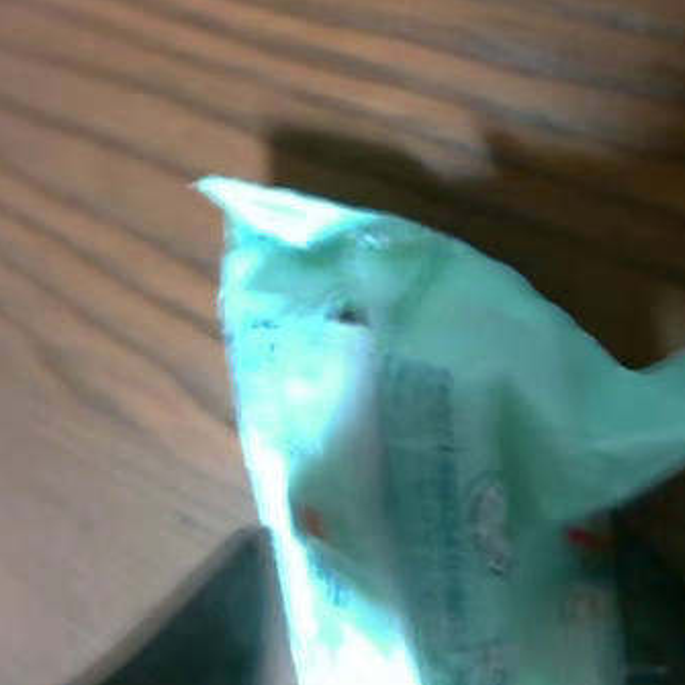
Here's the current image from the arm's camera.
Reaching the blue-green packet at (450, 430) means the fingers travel 0.4 cm right, 2.7 cm up and 0.5 cm back.
